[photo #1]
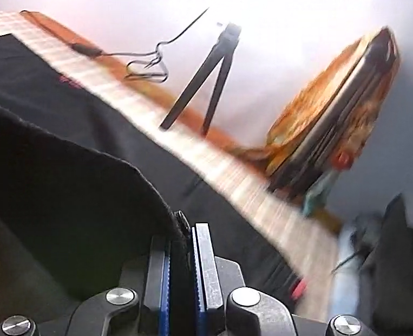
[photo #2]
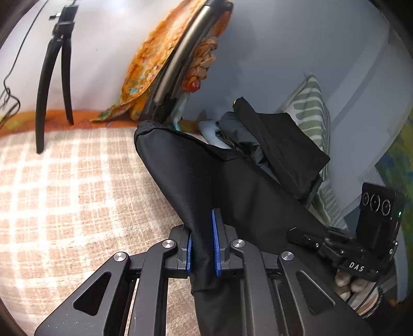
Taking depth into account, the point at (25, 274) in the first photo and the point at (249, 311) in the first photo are 23 centimetres apart.
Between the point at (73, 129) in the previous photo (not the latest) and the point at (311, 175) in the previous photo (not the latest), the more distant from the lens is the point at (311, 175) in the previous photo (not the latest).
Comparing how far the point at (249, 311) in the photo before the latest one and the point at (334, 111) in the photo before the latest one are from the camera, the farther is the point at (334, 111) in the photo before the latest one.
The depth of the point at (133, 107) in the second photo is 26 centimetres.
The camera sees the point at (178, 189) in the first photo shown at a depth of 42 centimetres.
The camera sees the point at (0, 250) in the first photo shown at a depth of 23 centimetres.
